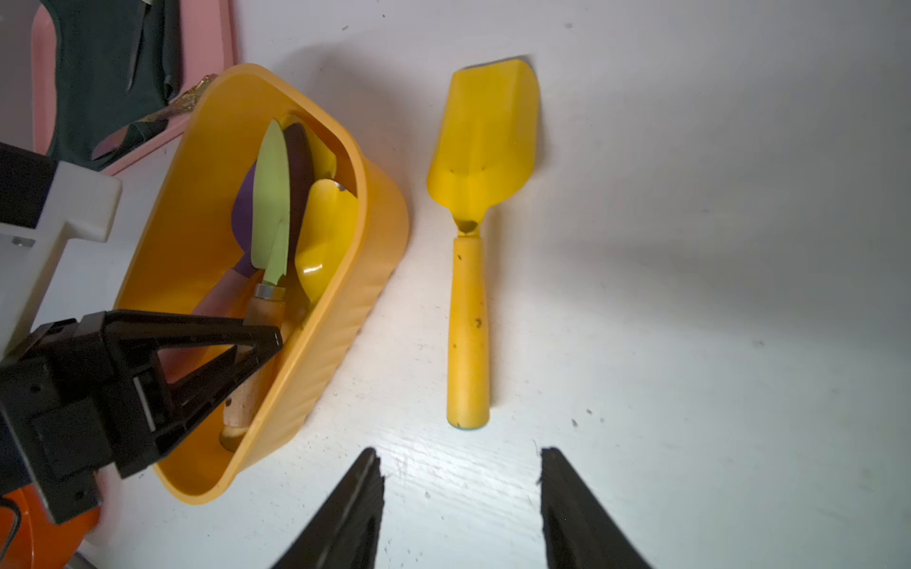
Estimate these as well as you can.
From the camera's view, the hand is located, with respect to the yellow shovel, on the left.
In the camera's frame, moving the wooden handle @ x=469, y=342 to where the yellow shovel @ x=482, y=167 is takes 0.3 inches right, 3.4 inches up and 0.1 inches back.
